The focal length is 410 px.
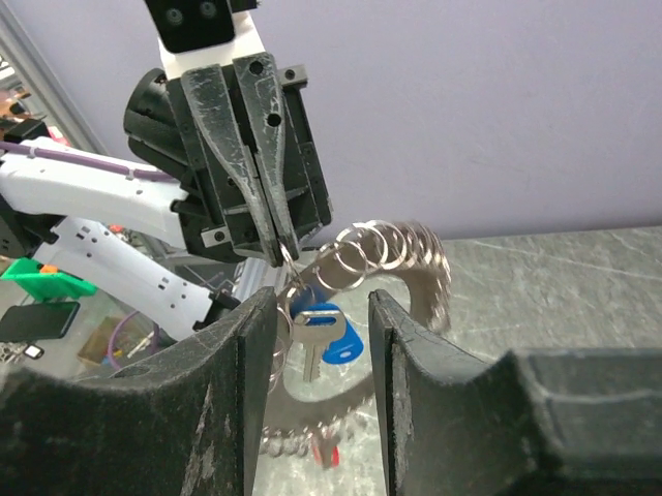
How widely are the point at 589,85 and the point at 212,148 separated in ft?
1.890

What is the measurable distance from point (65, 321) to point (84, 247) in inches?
16.95

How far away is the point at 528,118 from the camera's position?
605mm

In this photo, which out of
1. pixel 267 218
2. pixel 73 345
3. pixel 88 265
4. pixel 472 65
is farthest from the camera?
pixel 73 345

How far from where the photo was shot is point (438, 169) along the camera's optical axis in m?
0.683

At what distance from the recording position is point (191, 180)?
1.055ft

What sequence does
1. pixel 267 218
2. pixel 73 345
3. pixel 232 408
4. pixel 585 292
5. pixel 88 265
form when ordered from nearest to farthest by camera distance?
pixel 232 408
pixel 267 218
pixel 88 265
pixel 585 292
pixel 73 345

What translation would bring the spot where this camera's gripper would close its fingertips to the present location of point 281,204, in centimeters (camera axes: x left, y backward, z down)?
(2.2, -3.2, -3.5)

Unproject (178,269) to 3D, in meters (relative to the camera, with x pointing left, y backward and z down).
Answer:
(0.331, -0.838, 0.050)

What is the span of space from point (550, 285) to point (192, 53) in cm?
61.7

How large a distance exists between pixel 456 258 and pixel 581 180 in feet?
0.795

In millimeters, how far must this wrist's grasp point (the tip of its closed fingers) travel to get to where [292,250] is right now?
36

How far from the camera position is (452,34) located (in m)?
0.532

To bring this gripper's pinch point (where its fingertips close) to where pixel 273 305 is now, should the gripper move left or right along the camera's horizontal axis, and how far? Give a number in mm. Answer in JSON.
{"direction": "left", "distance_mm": 19}

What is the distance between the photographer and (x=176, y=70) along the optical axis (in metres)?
0.217

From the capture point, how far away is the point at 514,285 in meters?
0.655

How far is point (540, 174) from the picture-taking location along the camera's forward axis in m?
0.672

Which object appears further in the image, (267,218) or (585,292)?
(585,292)

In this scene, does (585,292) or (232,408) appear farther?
(585,292)

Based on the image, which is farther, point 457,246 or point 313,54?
point 457,246

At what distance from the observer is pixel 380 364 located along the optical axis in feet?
0.345

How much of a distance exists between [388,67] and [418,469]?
581 mm

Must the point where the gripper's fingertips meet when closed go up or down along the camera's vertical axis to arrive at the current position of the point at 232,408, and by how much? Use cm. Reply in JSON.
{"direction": "down", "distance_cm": 1.8}

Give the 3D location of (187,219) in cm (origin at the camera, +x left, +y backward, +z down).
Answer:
(13.0, -34.9, -2.2)

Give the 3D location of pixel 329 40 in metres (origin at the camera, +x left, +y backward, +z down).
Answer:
(0.013, -0.549, -0.278)

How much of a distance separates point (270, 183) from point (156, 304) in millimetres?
367

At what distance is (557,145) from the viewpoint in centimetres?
63.2
